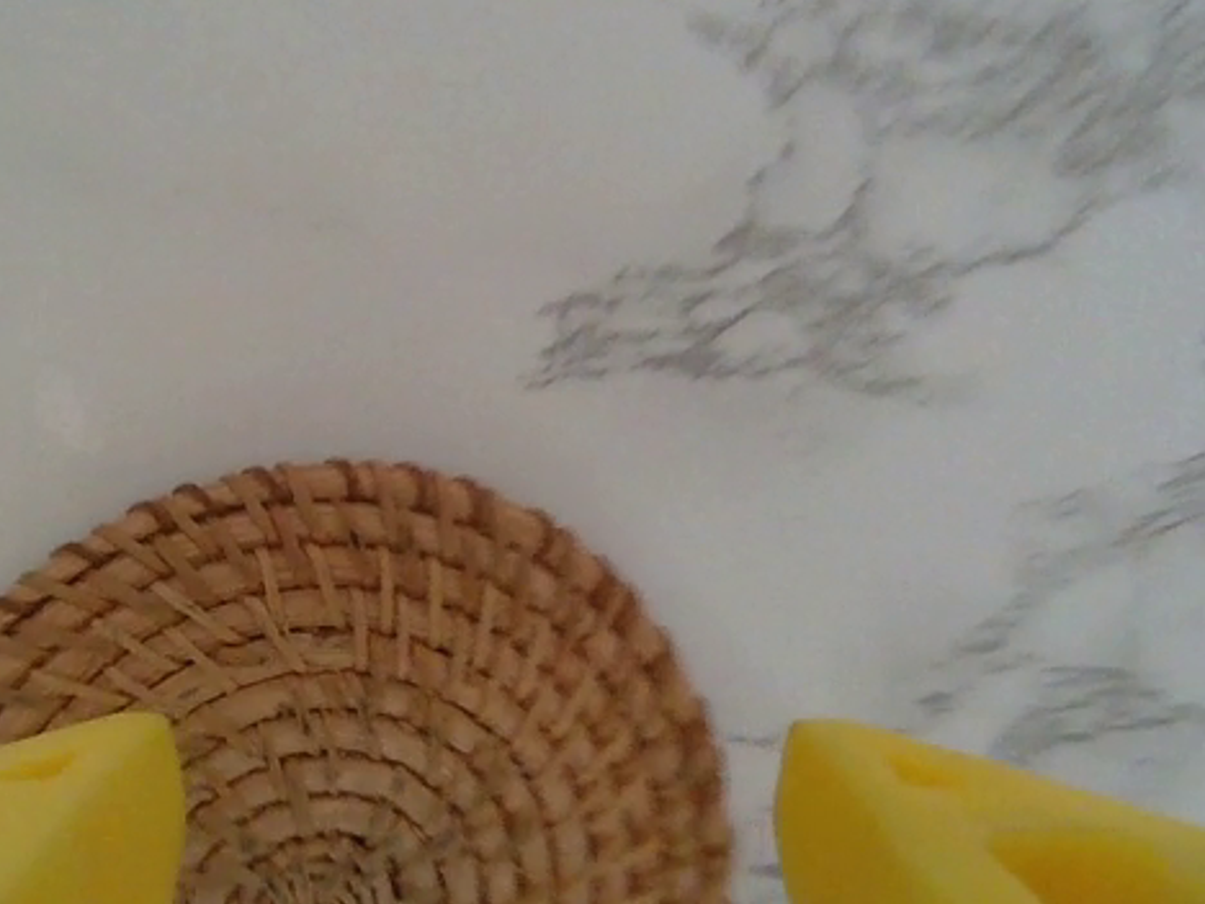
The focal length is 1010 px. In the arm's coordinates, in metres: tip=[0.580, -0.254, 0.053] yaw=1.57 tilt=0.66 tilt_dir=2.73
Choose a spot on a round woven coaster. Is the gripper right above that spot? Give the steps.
Round woven coaster: pixel (328, 784)
Spot straight below the gripper: (410, 716)
Offset right in the image ≈ -0.010 m
Offset up in the image ≈ -0.008 m
Image right, in the arm's axes = (cos(yaw), sin(yaw)) = (cos(1.57), sin(1.57)) = (0.001, 1.000)
Image up, in the arm's axes = (-sin(yaw), cos(yaw)) = (-1.000, 0.001)
Move = offset right × image right + offset up × image up = -0.010 × (0.001, 1.000) + (-0.008) × (-1.000, 0.001) = (0.008, -0.010) m
New position = tip + move = (0.580, -0.254) + (0.008, -0.010) = (0.588, -0.264) m
Distance to move = √(0.008² + (-0.010)²) = 0.013 m
Lined up (within 0.02 m)? 0.013 < 0.02, so yes
